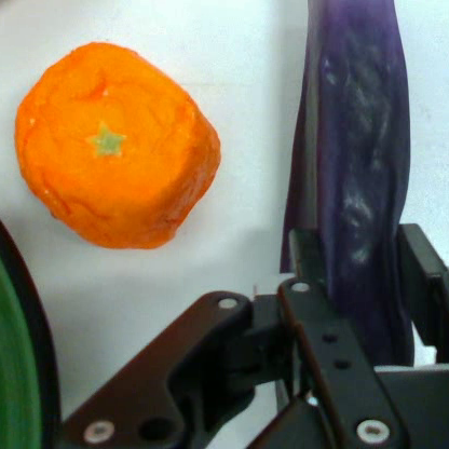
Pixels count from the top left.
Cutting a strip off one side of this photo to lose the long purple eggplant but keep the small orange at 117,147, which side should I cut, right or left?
Right.
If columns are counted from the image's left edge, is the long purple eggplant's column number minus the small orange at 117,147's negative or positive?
Positive.
